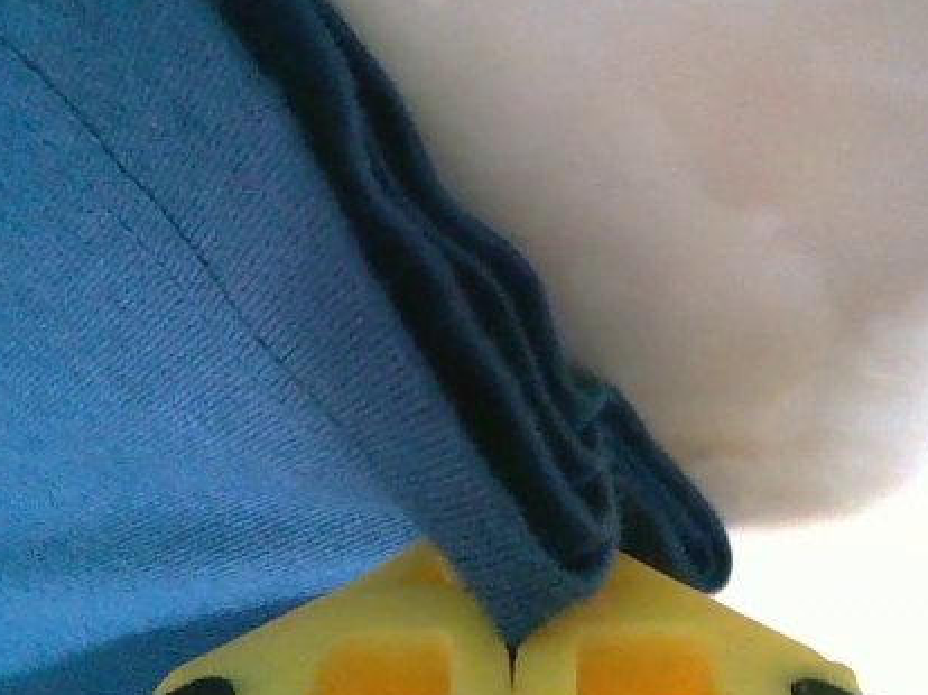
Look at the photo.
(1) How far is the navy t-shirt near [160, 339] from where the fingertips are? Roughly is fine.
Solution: 0.04 metres.
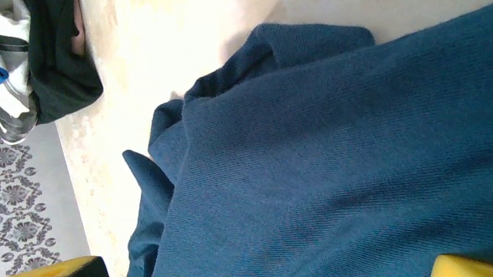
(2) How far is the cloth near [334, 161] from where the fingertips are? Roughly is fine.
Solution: 0.04 metres.
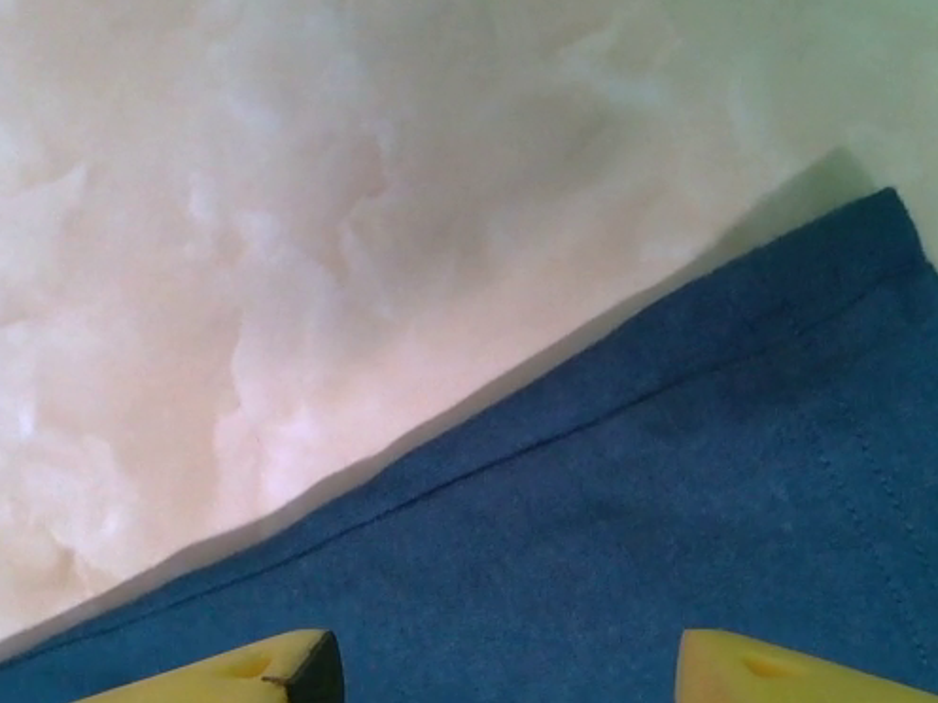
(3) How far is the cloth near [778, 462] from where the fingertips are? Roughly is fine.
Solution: 0.06 metres.
